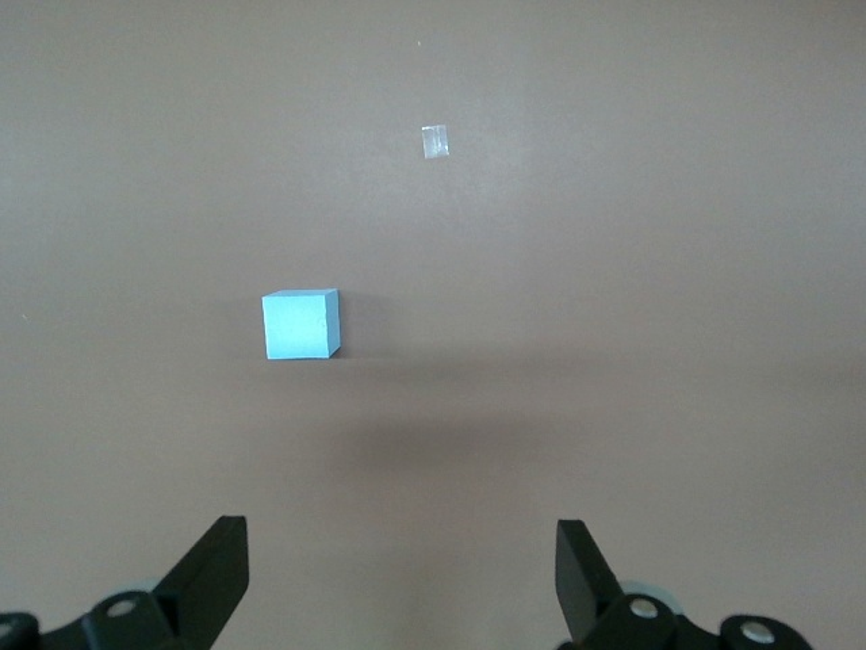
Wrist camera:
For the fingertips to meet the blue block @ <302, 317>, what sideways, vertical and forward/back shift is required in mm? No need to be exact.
left: 117, then up: 46, then forward: 334
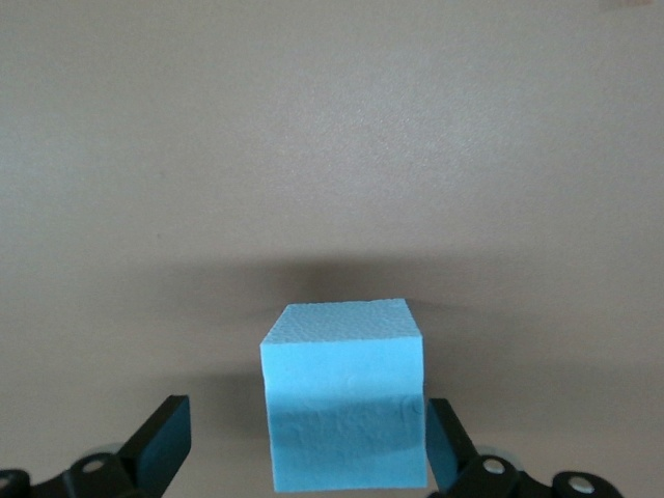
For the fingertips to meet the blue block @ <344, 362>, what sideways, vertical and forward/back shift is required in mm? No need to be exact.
right: 14, then up: 28, then back: 26
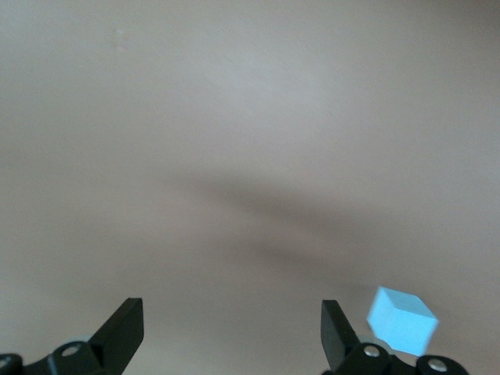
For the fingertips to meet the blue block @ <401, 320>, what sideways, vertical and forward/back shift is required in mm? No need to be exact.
right: 218, then down: 140, then forward: 243
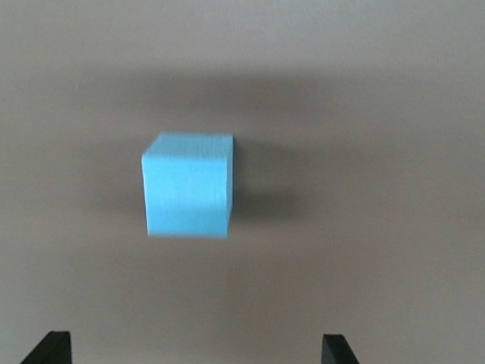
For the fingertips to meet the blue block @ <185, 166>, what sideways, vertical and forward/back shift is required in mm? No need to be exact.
left: 16, then up: 62, then forward: 127
